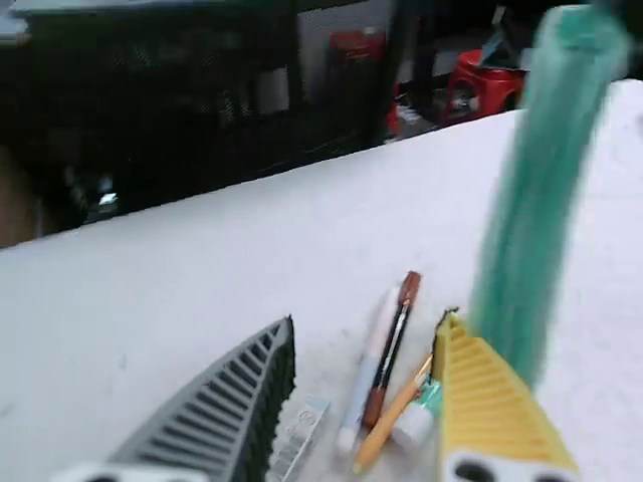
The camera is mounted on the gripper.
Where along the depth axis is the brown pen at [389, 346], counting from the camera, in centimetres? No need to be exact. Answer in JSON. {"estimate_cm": 33}
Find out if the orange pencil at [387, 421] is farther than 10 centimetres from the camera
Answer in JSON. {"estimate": true}
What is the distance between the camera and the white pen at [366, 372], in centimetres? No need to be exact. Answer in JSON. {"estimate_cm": 31}
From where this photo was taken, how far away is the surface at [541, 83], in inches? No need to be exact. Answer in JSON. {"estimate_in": 5}
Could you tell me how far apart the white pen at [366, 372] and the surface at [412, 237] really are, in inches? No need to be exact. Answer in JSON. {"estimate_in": 6}
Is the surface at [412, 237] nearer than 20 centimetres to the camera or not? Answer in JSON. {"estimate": false}
